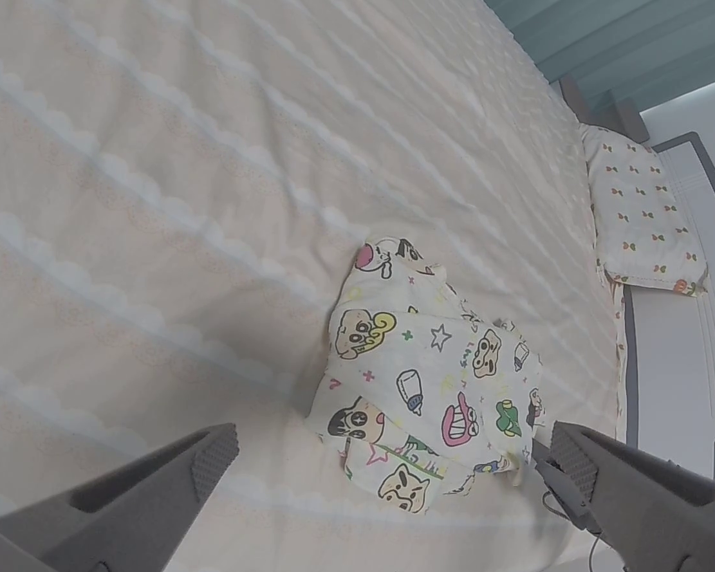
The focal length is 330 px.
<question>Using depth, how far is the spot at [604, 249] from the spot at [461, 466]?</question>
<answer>82.5 cm</answer>
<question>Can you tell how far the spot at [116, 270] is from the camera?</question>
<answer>19.3 cm</answer>
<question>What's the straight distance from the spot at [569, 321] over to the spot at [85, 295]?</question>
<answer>70.7 cm</answer>
